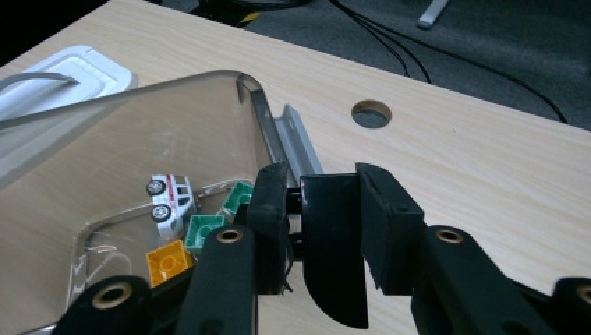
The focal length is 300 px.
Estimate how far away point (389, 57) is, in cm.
142.0
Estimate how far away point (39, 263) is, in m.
0.296
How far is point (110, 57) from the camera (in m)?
0.473
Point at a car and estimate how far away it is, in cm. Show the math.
Pixel: (169, 190)
Endpoints: (167, 175), (178, 237)
Span in the image = sqrt((178 - 167)**2 + (237 - 175)**2) = 63 px
Actual span ~ 6.0 cm
Depth = focal length * actual span / span in the image = 300 * 6.0 / 63 = 28.6 cm
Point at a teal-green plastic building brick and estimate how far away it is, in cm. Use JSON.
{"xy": [204, 224], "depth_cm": 28.0}
